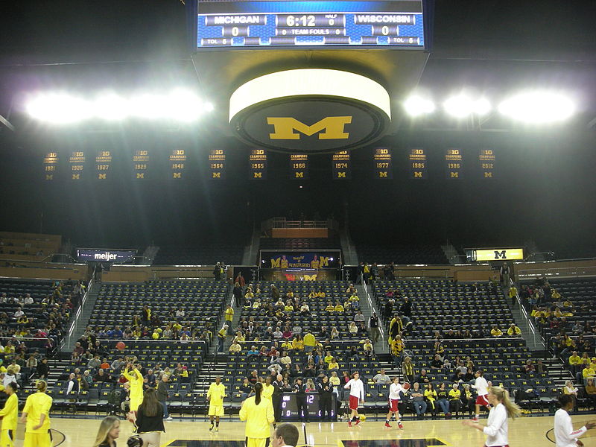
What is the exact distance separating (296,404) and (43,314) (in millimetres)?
13356

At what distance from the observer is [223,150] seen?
904 inches

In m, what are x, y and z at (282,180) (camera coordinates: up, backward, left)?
(2.43, -29.98, 0.87)

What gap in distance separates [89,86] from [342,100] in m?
13.3

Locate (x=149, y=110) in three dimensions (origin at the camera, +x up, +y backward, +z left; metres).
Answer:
(4.80, -22.50, 6.32)

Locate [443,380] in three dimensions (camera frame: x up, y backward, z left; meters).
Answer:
(-5.07, -17.11, -4.71)

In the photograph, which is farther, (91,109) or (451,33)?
(91,109)

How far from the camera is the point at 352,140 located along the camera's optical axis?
11.2 metres

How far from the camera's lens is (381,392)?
53.4 ft

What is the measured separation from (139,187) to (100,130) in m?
7.80

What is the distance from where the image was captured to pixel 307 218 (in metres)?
36.2

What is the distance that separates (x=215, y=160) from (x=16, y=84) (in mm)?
7949

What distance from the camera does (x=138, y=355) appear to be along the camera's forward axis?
62.1 ft

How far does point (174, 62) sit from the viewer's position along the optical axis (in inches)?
555

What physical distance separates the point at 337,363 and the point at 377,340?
141 inches

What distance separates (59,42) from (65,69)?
4.08m

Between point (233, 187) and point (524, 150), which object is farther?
point (233, 187)

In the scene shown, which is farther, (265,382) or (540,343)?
(540,343)

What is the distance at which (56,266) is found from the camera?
93.2ft

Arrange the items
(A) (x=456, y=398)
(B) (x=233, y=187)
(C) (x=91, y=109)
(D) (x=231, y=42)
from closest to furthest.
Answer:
(D) (x=231, y=42) → (A) (x=456, y=398) → (C) (x=91, y=109) → (B) (x=233, y=187)

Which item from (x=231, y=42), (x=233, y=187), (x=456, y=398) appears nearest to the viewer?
(x=231, y=42)

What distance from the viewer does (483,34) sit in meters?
13.1

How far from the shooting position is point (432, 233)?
114 feet
